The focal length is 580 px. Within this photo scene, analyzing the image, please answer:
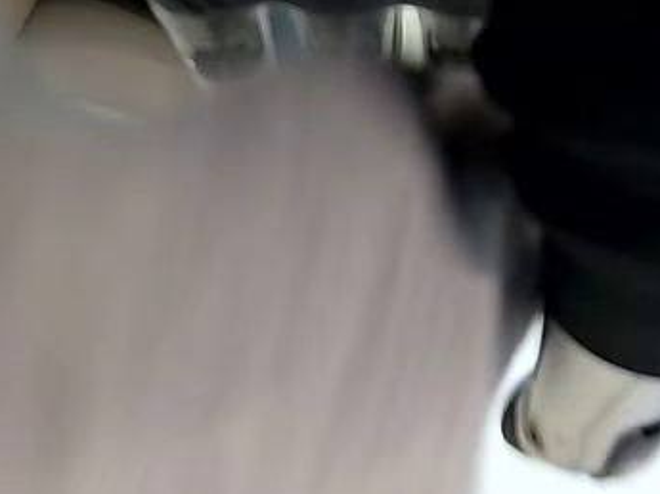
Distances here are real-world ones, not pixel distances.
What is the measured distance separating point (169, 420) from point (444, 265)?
3.5cm

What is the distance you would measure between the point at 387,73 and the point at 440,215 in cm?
1.7

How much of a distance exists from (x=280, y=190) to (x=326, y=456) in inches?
1.14

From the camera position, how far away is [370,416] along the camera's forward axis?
62 millimetres

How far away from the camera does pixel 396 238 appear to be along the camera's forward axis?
0.222ft

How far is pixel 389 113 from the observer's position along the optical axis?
68 millimetres

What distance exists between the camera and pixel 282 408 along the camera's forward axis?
2.35 inches

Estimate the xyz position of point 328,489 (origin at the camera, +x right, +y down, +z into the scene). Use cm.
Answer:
(0.0, 2.7, 6.2)

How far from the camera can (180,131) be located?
0.07m

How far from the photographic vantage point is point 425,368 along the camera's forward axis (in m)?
0.06

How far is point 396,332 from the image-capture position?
0.06 m

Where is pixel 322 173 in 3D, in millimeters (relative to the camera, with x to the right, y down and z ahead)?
(-1, -8, 65)

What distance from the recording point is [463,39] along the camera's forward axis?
0.09 meters

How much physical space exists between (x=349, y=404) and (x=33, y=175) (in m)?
0.05

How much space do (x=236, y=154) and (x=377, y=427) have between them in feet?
0.11

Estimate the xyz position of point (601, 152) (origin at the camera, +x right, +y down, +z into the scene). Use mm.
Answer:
(27, -9, 55)

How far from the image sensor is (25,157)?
90mm
